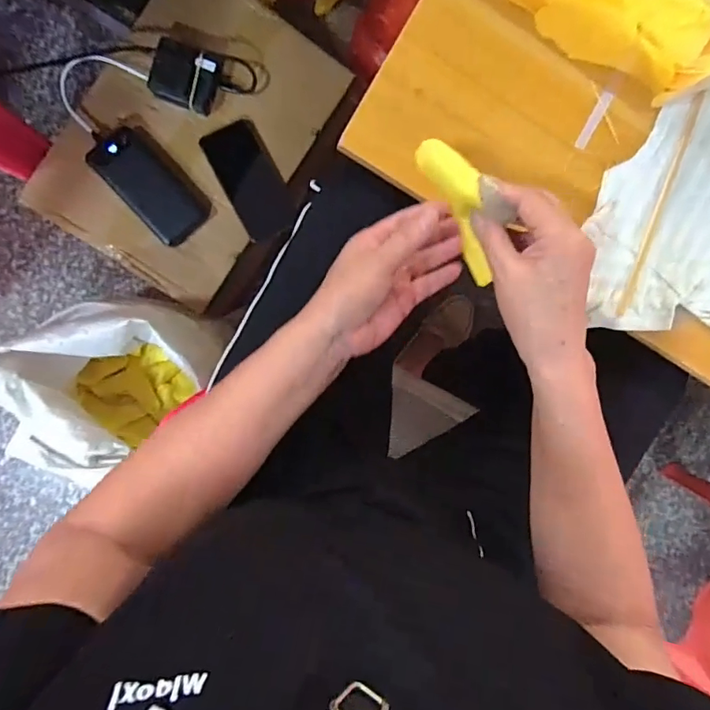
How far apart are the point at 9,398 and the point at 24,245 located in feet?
1.17

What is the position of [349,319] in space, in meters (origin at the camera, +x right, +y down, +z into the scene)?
(-0.003, -0.027, 0.366)

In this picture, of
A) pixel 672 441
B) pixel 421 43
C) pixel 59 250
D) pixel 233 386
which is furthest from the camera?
pixel 672 441

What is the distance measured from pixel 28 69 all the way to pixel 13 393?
58.7cm

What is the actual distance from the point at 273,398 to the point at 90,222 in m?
0.50

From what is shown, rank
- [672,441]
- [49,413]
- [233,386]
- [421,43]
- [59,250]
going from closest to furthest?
[233,386] → [421,43] → [49,413] → [59,250] → [672,441]

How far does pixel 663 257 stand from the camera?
43.4 centimetres

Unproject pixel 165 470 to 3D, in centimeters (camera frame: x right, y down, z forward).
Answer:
(-12.4, 7.6, 33.7)

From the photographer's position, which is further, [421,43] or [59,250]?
[59,250]

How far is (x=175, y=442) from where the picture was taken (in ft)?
1.14

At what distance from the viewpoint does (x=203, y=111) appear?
0.70 meters

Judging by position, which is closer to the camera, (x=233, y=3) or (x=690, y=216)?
(x=690, y=216)

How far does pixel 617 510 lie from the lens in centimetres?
33.2

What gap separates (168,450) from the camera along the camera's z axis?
0.34m

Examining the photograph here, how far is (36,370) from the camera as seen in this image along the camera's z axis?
0.68 m

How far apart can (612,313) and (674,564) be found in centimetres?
84.6

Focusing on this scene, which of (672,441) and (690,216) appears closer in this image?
(690,216)

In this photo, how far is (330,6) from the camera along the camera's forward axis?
0.88 m

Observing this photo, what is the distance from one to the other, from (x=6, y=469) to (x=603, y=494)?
37.25 inches

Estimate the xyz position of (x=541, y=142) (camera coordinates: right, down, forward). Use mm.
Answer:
(169, -191, 430)

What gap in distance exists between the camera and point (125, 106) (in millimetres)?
690

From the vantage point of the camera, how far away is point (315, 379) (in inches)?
14.62

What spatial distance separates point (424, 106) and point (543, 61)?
0.366ft
